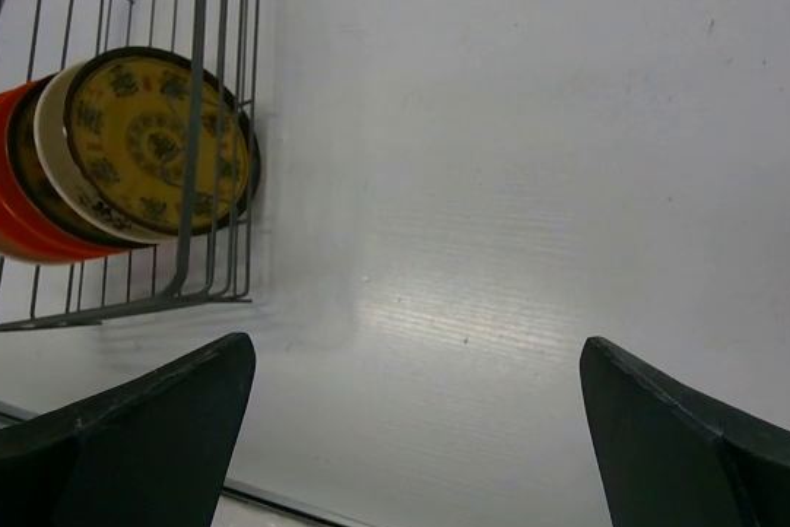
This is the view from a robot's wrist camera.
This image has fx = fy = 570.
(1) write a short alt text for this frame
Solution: Wrist camera view of a pale tabletop with stacked colorful dishes in a wire rack at the upper left.
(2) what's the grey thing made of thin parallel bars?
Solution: a wire rack
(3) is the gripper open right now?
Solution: Yes, the two jaws are spread apart with nothing between them.
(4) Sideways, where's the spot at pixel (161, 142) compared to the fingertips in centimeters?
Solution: left by 20.3 centimetres
